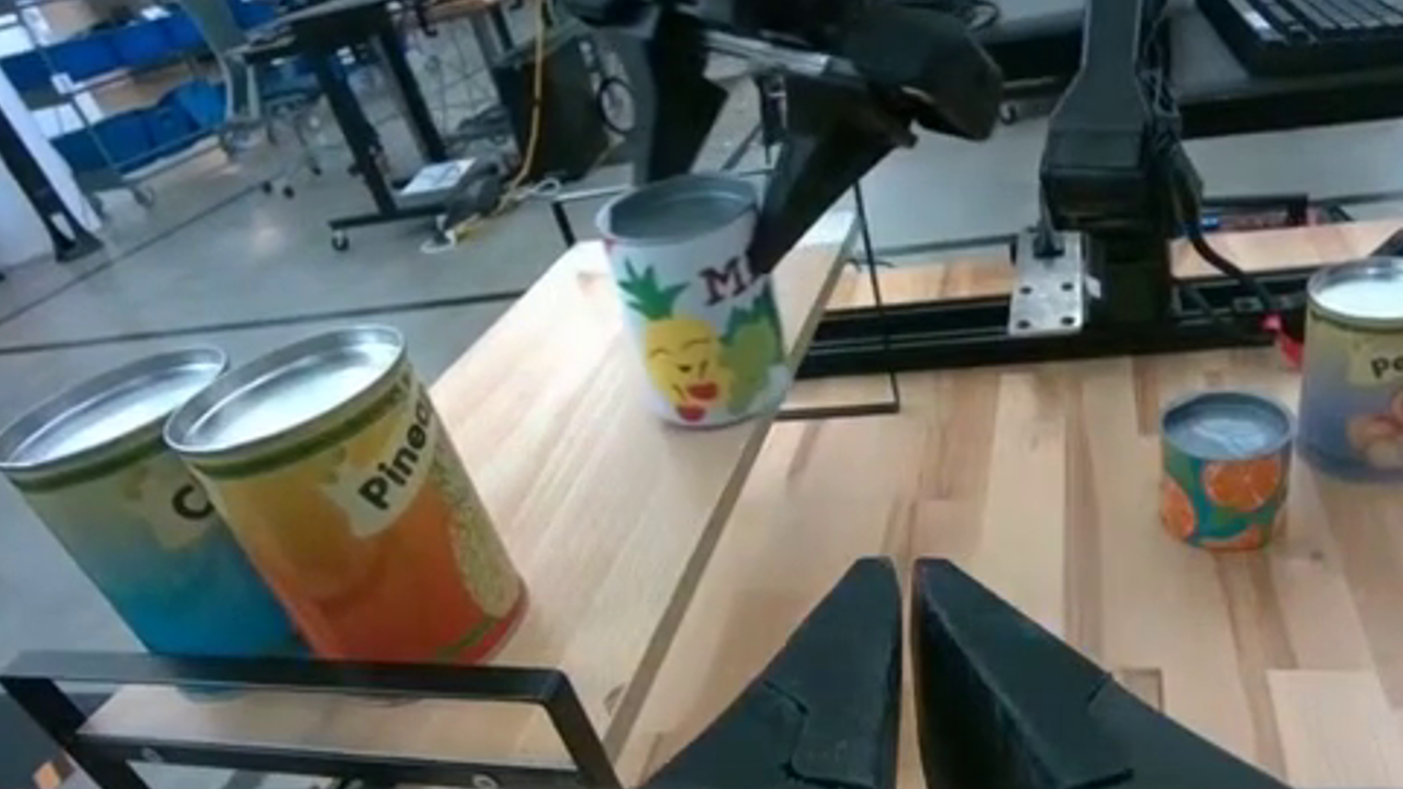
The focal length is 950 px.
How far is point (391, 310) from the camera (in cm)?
327.1
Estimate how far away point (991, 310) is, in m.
0.71
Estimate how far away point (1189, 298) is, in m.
0.66
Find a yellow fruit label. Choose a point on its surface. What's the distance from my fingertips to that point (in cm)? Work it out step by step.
Where the fingertips would meet: pixel (904, 599), depth: about 11.0 cm
Yellow fruit label: pixel (694, 307), depth: about 35.9 cm
Forward = object depth - fingertip depth = 35.9 - 11.0 = 24.9 cm
Right of the fingertips: about -5.7 cm
Down from the fingertips: about -6.7 cm
Total distance = sqrt(forward^2 + right^2 + down^2) = sqrt(24.9^2 + (-5.7)^2 + (-6.7)^2) = 26.4 cm
